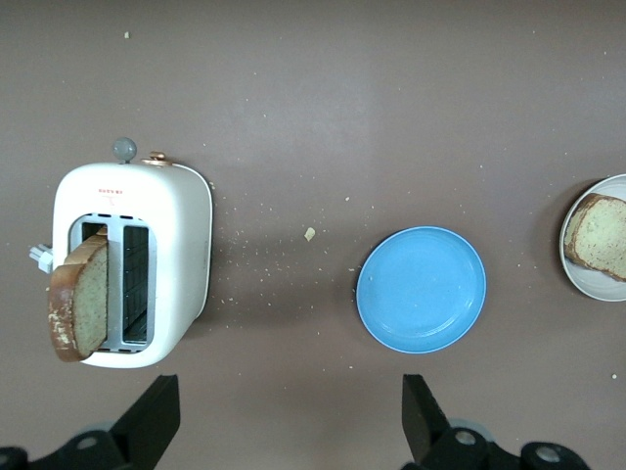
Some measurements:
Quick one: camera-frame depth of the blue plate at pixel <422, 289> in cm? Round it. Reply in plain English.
Estimated at 58 cm.
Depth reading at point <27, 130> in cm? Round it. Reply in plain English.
Roughly 51 cm.
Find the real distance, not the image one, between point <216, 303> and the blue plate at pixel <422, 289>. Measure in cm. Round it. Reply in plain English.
About 31 cm, straight-line.
